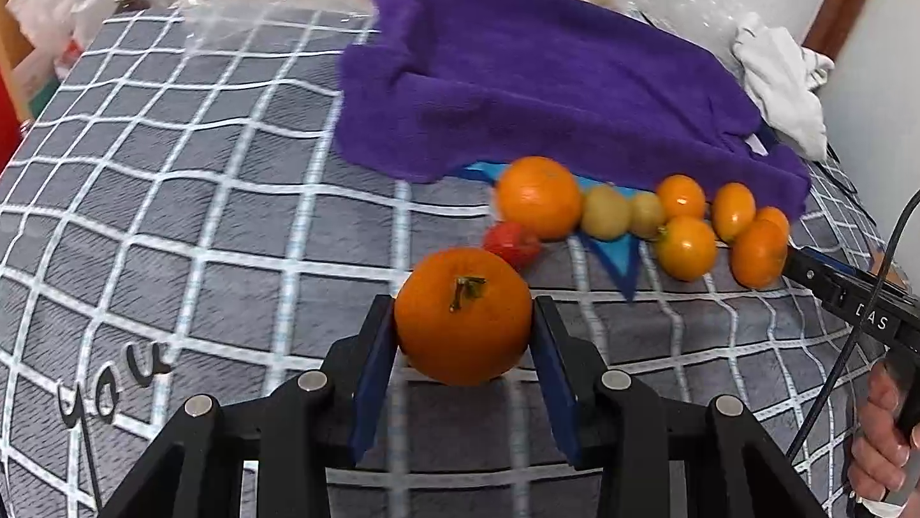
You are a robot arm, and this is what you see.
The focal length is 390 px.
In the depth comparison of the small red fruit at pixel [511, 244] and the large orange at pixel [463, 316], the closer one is the large orange.
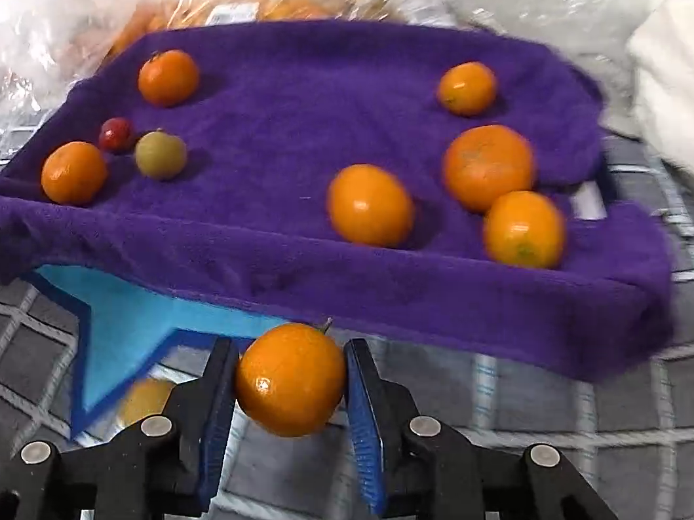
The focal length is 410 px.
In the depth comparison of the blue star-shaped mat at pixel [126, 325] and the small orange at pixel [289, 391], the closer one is the small orange.
